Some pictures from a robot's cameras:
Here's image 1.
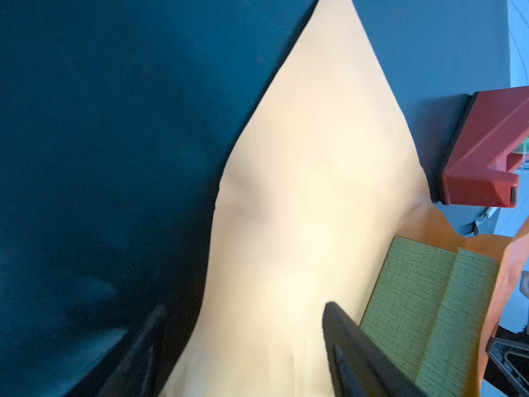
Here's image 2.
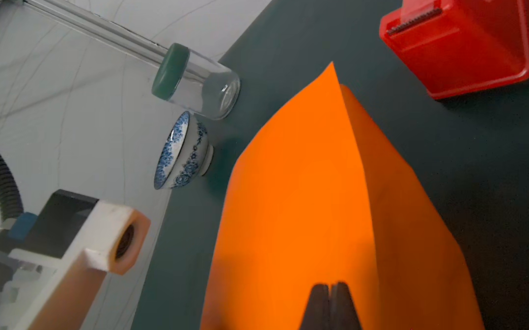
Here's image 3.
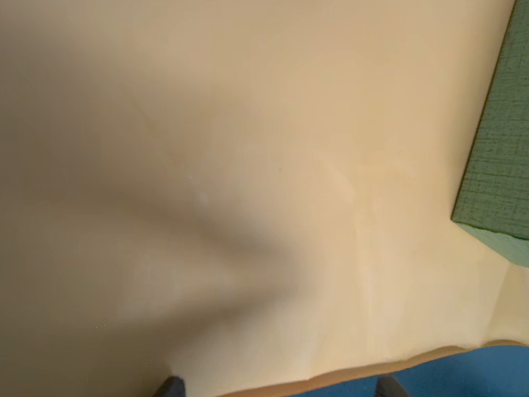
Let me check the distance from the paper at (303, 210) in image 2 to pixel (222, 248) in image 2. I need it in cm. Roughly 8.0 cm.
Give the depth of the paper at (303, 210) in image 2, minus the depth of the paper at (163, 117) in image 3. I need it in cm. 6.5 cm.
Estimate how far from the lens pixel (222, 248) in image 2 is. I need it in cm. Roughly 20.9 cm.
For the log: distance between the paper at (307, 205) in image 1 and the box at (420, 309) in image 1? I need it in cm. Roughly 15.0 cm.
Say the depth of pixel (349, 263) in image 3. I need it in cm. Roughly 12.9 cm.
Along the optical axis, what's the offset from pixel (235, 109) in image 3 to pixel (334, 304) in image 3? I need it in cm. Roughly 3.6 cm.
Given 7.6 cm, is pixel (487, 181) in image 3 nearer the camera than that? No.
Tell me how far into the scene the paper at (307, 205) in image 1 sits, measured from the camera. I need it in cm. Roughly 15.5 cm.
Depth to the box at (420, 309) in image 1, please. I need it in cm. Roughly 21.2 cm.
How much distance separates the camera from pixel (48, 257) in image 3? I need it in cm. Roughly 7.0 cm.
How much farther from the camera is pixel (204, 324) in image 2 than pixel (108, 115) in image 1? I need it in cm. 12.7 cm.
